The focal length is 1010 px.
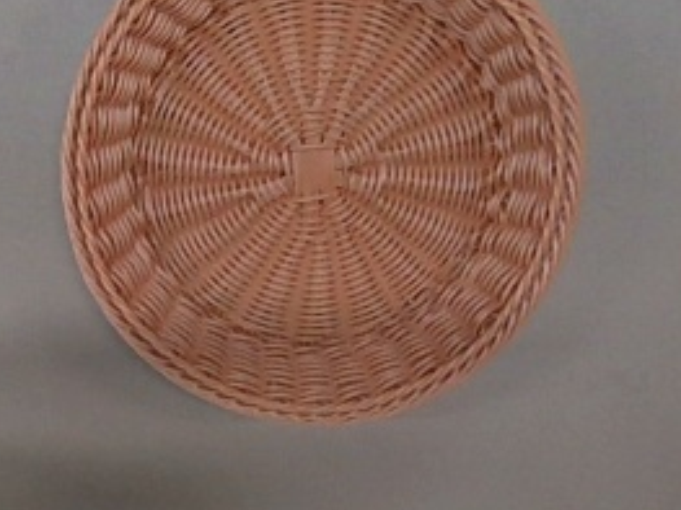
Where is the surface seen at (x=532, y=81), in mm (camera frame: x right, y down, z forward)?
(103, -93, 585)

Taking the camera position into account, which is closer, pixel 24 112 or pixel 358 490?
pixel 24 112

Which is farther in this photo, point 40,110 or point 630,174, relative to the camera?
point 630,174

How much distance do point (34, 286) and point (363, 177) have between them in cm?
21.7

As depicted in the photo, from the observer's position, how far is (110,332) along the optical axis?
634 mm

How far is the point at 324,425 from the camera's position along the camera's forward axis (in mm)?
601

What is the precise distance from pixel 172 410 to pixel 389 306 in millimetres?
156

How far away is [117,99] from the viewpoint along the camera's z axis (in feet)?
1.90

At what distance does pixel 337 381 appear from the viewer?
24.16 inches

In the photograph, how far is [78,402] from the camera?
640 mm

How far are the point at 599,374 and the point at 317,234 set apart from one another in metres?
0.21

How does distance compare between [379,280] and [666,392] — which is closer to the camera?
[379,280]

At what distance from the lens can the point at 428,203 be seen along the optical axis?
2.052 ft

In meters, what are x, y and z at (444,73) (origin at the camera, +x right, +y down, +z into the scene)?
(0.058, -0.104, 0.614)

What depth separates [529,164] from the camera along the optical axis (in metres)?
0.60

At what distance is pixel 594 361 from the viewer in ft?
2.18

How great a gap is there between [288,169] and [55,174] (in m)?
0.14

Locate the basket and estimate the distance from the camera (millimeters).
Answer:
(322, 156), 616 millimeters
